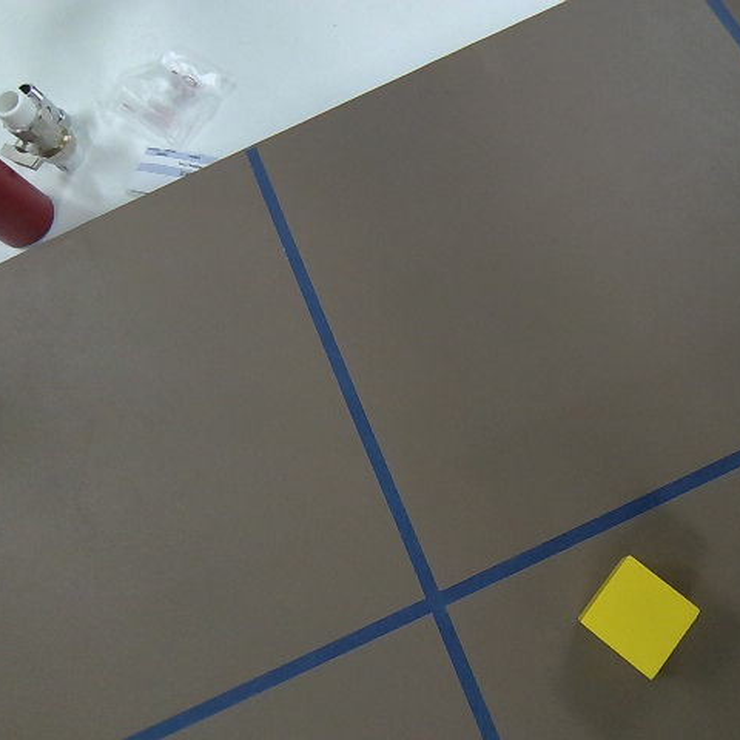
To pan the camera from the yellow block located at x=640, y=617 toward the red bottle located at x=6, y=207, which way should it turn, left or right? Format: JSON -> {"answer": "left"}
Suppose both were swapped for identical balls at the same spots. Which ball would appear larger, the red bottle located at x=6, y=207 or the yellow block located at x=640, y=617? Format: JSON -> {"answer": "the yellow block"}
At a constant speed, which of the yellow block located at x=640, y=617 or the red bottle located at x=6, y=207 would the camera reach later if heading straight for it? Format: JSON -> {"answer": "the red bottle"}
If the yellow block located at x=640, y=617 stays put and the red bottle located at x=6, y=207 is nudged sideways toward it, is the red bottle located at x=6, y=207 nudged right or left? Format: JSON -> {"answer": "right"}
